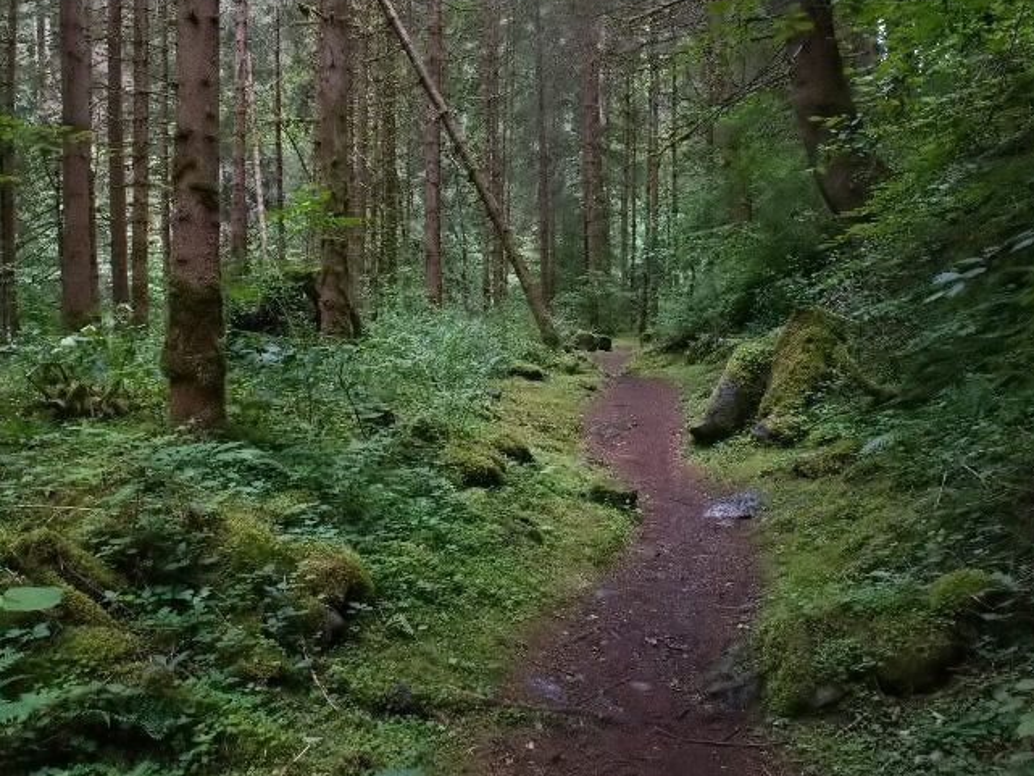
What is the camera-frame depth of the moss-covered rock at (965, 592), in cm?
448.8
